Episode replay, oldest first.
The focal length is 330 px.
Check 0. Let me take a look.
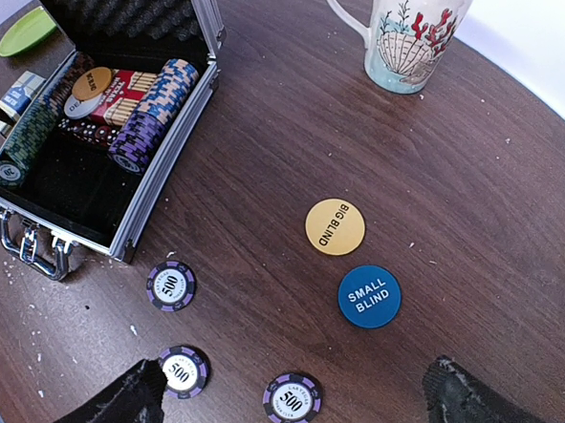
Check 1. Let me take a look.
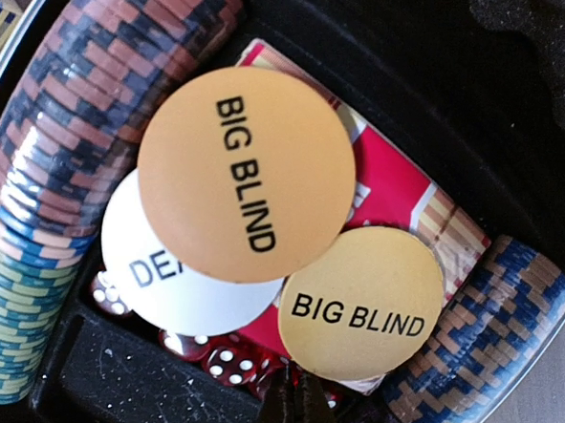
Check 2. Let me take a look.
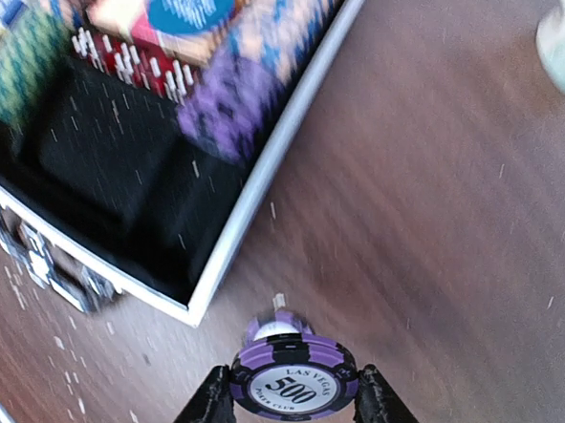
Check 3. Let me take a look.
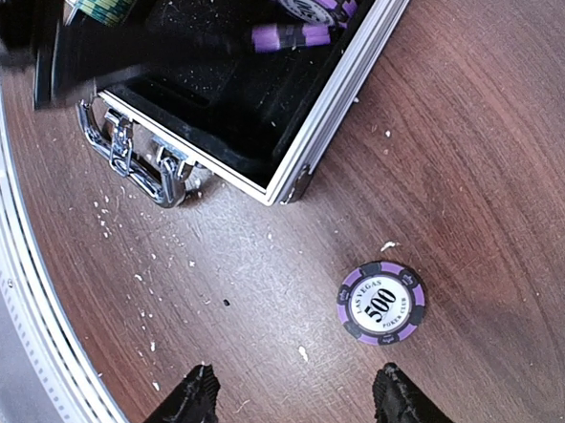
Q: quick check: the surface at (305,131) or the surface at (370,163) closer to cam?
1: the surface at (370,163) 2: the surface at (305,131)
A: 2
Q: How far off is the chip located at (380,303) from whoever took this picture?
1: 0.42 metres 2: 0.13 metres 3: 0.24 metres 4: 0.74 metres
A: 2
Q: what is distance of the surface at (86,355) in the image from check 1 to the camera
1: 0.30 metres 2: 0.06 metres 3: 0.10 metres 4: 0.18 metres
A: 3
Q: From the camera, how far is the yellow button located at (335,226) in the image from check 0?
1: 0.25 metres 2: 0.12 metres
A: 1
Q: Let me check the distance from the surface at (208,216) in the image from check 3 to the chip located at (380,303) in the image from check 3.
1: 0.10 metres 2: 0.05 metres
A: 1
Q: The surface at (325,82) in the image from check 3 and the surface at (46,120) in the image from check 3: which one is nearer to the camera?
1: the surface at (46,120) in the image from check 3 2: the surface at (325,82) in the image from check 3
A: 2
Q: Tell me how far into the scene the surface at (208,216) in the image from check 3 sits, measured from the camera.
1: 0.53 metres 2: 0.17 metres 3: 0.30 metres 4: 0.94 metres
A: 2
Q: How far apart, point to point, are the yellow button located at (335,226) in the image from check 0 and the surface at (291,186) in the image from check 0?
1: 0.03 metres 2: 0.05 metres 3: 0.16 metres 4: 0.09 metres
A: 2
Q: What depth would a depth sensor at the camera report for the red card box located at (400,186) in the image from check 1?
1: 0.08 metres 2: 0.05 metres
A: 1
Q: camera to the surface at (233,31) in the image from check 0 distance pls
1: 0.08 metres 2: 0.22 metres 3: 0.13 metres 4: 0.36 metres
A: 4
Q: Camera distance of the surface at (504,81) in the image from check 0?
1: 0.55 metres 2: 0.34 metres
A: 2
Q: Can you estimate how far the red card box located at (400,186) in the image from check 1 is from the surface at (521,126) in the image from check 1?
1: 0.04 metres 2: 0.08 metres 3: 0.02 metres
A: 1
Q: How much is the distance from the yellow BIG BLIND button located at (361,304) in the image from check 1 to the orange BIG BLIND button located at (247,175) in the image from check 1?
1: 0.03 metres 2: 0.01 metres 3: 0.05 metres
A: 3
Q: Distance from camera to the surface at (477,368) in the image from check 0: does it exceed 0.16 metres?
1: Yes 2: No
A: 1
